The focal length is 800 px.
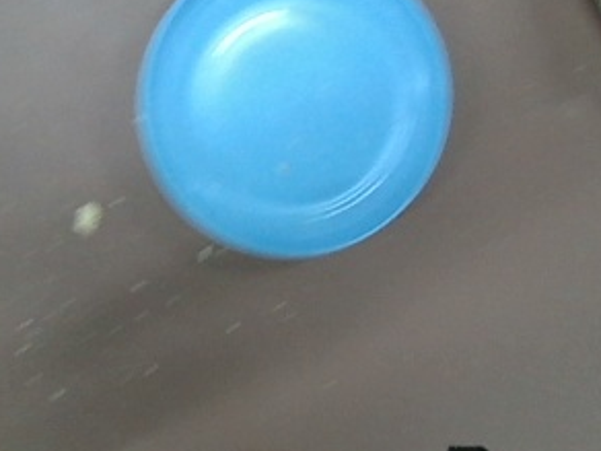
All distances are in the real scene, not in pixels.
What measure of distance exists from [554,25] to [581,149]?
9.0 cm

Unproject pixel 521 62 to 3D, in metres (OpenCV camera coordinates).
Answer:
(0.152, -0.113, 0.549)

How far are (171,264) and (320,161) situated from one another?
0.122m

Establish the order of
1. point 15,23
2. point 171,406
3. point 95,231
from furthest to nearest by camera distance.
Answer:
1. point 171,406
2. point 95,231
3. point 15,23

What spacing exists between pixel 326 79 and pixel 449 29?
93 millimetres

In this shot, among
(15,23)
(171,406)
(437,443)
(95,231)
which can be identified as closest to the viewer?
(15,23)

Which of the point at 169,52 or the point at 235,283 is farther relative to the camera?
the point at 235,283

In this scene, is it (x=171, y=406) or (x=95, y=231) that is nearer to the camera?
(x=95, y=231)

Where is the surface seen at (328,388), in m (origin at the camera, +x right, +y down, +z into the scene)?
(0.019, 0.114, 0.578)

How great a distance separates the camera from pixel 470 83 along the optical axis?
546mm

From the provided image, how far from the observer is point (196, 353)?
21.91 inches

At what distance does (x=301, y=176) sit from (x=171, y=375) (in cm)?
16.5

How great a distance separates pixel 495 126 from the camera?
55.6cm

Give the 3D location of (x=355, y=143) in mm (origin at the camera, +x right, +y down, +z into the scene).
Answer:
(36, -56, 533)

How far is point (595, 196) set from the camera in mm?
580

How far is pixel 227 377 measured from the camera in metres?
0.564

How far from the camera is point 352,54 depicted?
518 millimetres

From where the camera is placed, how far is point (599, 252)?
1.933ft

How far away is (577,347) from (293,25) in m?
0.315

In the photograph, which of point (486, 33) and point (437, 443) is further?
point (437, 443)

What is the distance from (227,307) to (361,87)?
17.5cm

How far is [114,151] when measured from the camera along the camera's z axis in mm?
517

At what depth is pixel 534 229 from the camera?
0.577 m
